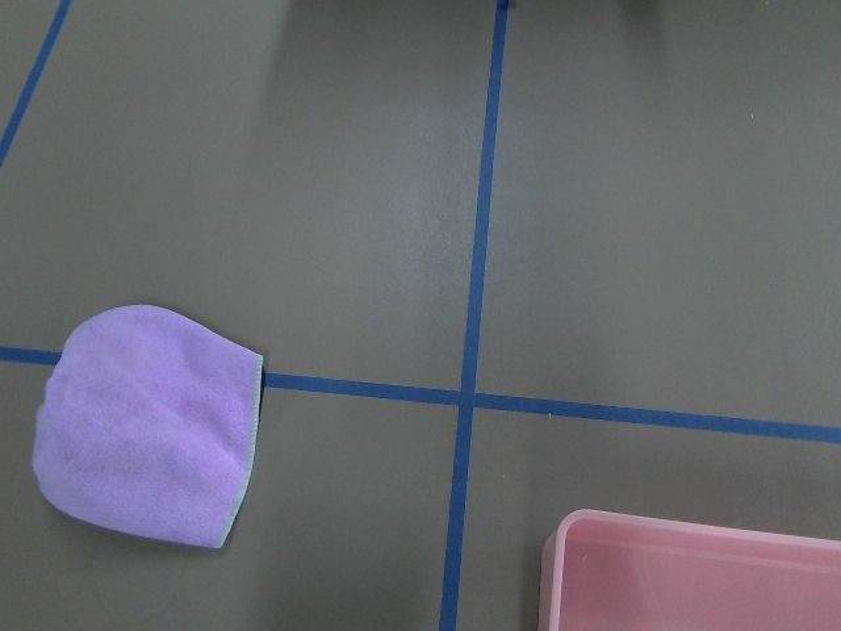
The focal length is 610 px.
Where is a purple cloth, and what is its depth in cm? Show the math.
Position in the image: (147, 430)
Opposite edges: (122, 530), (176, 314)
Span in pixels = sqrt((176 - 122)^2 + (530 - 314)^2) = 223 px
Physical span ≈ 14.5 cm
Distance from the camera = focal length * physical span / span in pixels = 610 * 14.5 / 223 = 39.7 cm
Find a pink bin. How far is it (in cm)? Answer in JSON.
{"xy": [620, 572], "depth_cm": 37.6}
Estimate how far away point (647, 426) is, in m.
0.409
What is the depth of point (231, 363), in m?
0.421
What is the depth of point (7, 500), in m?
0.405
